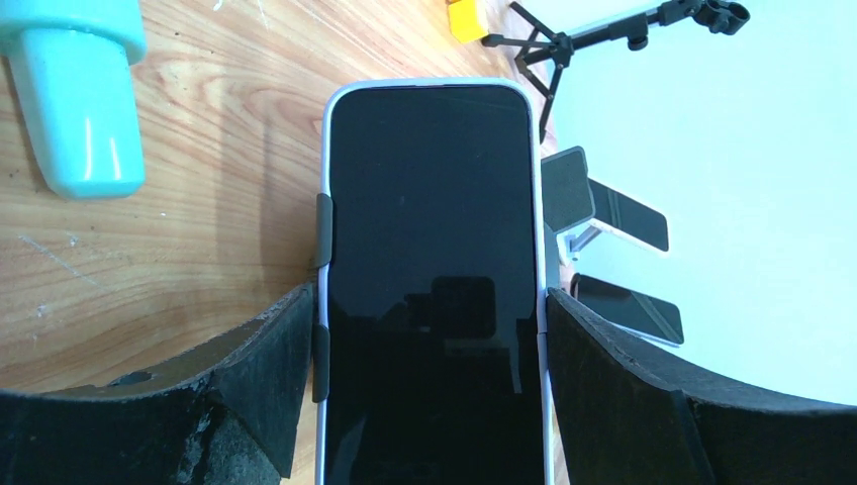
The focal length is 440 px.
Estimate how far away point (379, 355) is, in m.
0.133
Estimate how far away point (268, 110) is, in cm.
17.9
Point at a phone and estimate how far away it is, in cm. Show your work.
Location: (436, 406)
Opposite edges: (318, 281), (544, 281)
Size in pixels = 544 − 318 = 226 px
Real size ≈ 7.0 cm
Depth = focal length × real size ÷ size in pixels = 440 × 7.0 ÷ 226 = 13.6 cm
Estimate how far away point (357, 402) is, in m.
0.131
